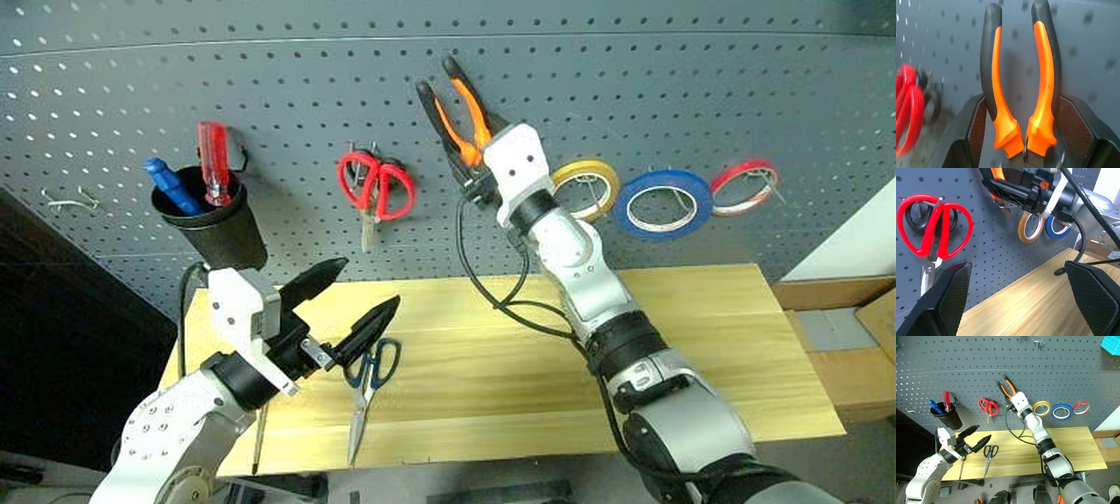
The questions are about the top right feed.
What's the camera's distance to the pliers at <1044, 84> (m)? ~0.085 meters.
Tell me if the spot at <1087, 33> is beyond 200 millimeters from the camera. No.
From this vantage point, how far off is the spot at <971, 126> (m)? ~0.065 meters.
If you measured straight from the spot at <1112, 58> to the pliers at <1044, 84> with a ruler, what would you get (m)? ~0.048 meters.
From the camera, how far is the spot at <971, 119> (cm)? ~6.8 centimeters.
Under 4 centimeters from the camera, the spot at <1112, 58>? No.
